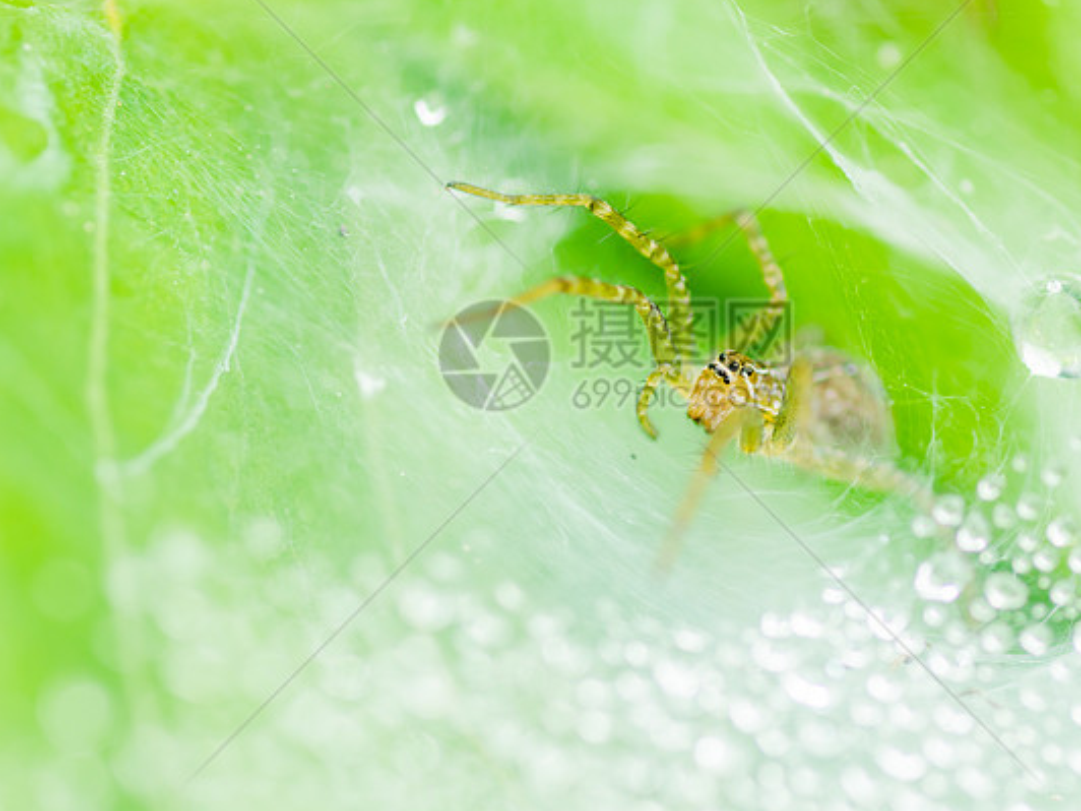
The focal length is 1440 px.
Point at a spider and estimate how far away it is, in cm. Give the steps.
Location: (738, 379)
Opposite edges: (450, 183), (925, 505)
Span in the image = √((925 - 450)² + (505 - 183)²) = 574 px
Actual span ≈ 2.0 cm
Depth = focal length × actual span / span in the image = 1440 × 2.0 / 574 = 5.0 cm
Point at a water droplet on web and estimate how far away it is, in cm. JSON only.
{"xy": [1063, 328], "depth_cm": 4.2}
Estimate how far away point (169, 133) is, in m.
0.04
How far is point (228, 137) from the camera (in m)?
0.04
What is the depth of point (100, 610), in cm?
4.3
